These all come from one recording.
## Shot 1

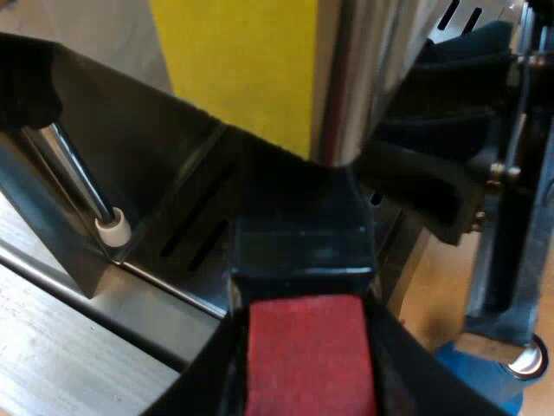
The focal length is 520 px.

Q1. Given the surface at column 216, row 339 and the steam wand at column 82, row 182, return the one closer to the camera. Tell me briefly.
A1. The closer one is the surface at column 216, row 339.

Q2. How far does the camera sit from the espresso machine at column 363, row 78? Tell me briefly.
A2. Estimated at 7.2 cm.

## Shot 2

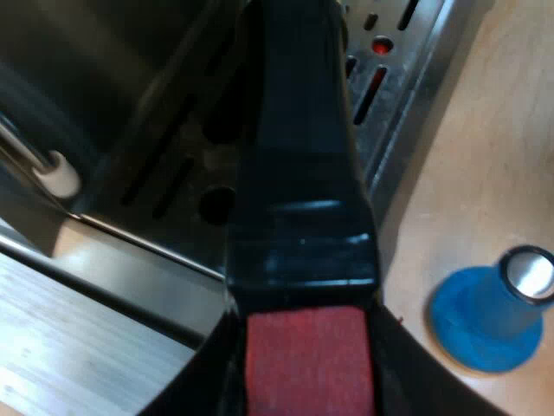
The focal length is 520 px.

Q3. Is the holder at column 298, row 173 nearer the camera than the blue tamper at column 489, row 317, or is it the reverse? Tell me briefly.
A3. The nearer one is the holder.

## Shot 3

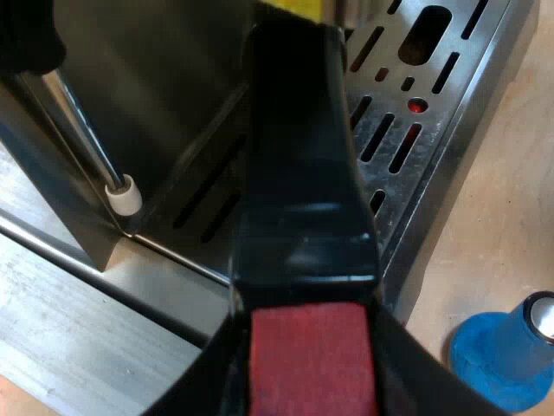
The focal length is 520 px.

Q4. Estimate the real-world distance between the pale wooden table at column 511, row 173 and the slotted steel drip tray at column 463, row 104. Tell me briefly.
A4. About 7.3 cm apart.

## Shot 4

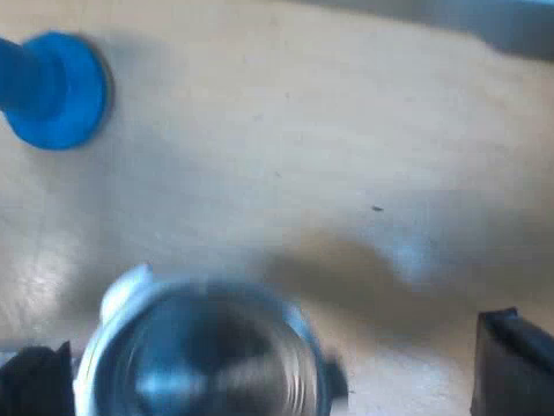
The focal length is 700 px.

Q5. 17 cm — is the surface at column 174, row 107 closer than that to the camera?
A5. no

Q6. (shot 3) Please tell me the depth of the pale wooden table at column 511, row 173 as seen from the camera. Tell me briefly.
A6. It's about 33.6 cm away.

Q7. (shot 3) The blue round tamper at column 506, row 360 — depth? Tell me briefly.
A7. About 23.8 cm.

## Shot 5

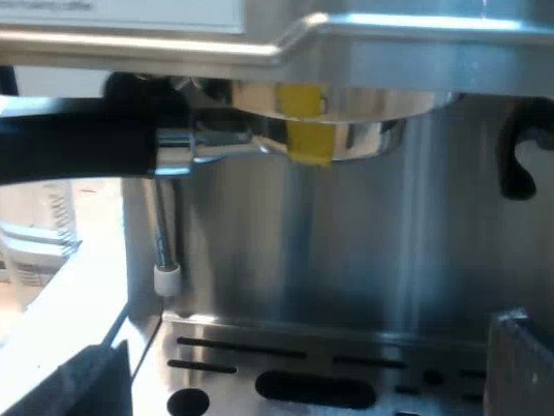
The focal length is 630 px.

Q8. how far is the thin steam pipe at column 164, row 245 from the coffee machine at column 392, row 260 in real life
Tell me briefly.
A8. About 11.0 cm apart.

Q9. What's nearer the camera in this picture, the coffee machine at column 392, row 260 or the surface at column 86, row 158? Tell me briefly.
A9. Should be the surface at column 86, row 158.

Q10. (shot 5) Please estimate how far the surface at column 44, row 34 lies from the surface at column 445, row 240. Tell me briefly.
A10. It's about 20.1 cm.

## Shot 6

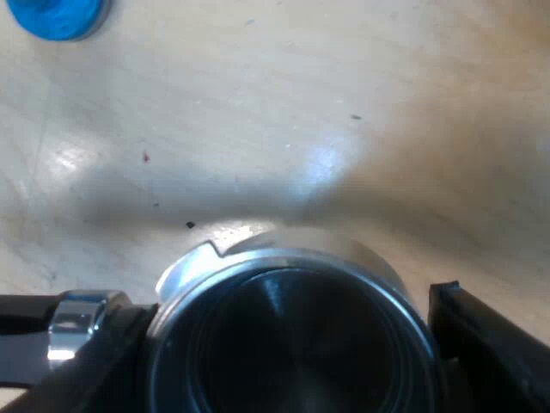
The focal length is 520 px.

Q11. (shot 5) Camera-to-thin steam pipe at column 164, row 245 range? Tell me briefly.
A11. Close to 30.7 cm.

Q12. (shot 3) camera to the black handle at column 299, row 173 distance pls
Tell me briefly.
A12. Maybe 11.3 cm.

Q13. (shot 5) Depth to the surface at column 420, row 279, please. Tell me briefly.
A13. 30.5 cm, roughly.

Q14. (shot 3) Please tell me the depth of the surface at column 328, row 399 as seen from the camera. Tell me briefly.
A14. Close to 8.7 cm.

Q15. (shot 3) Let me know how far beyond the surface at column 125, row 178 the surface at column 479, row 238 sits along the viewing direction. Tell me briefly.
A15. Something like 8.9 cm.

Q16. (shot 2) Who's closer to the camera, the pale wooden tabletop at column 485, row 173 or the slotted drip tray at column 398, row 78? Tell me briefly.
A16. The slotted drip tray is closest.

